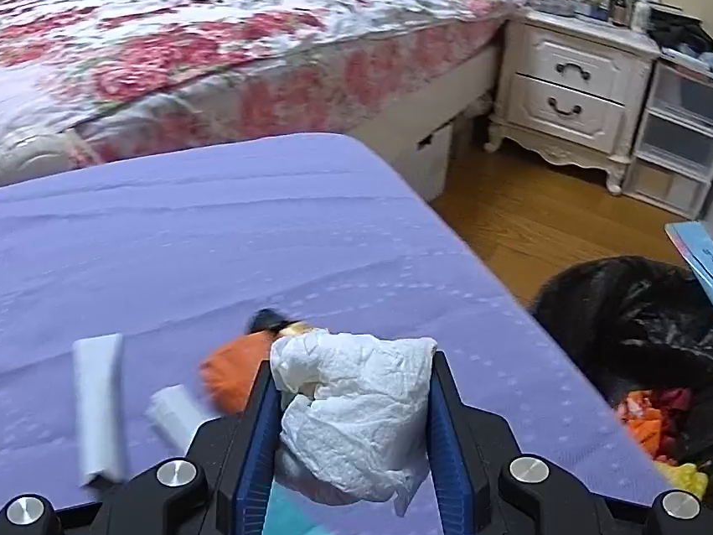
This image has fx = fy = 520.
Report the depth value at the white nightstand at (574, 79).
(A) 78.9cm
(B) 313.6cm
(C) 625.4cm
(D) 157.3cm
(D) 157.3cm
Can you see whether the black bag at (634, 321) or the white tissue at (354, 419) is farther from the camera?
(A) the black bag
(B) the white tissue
(A) the black bag
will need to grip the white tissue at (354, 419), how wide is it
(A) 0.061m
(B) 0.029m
(B) 0.029m
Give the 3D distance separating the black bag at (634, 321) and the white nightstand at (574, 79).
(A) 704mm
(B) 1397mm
(B) 1397mm
